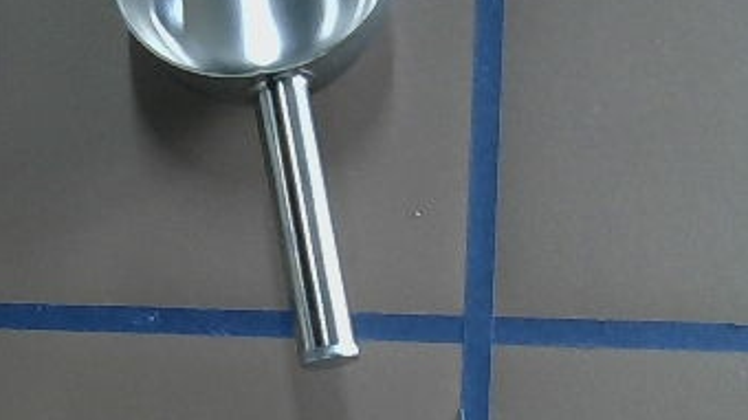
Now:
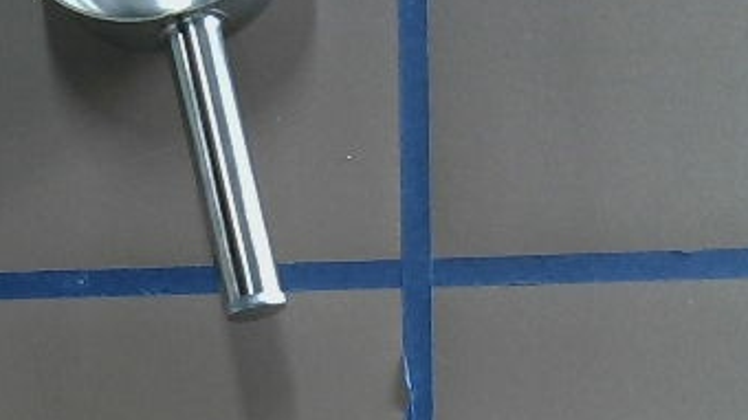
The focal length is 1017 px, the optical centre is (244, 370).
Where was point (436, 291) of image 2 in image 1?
[496, 348]
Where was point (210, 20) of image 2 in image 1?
[298, 80]
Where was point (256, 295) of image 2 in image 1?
[331, 347]
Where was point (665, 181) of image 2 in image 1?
[723, 256]
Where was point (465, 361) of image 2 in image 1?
[520, 418]
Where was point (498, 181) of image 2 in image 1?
[561, 246]
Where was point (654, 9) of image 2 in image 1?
[720, 91]
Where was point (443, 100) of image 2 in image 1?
[512, 164]
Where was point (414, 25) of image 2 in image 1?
[488, 91]
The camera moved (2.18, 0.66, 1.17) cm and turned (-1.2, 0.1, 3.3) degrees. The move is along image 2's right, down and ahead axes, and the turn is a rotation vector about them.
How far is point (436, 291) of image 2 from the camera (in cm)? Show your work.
Same point in image 1: (496, 348)
Lens distortion: small
Without the rotation = (496, 348) rotated by (1.2, -0.1, -3.3) degrees = (492, 312)
Shift in x = 492 - 436 = 56 px
Pixels from centre = 492 - 244 = 248 px
Depth = (focal length * move right - pixels from centre * move ahead) / shift = (1017 * 2.18 - 248 * 1.17) / 56 = (2217.06 - 290.16) / 56 = 1926.9 / 56 = 34.4 cm
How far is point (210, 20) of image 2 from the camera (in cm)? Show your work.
Same point in image 1: (298, 80)
Lens distortion: small
Without the rotation = (298, 80) rotated by (1.2, -0.1, -3.3) degrees = (279, 54)
Shift in x = 279 - 210 = 69 px
Pixels from centre = 279 - 244 = 35 px
Depth = (focal length * move right - pixels from centre * move ahead) / shift = (1017 * 2.18 - 35 * 1.17) / 69 = (2217.06 - 40.95) / 69 = 2176.11 / 69 = 31.5 cm
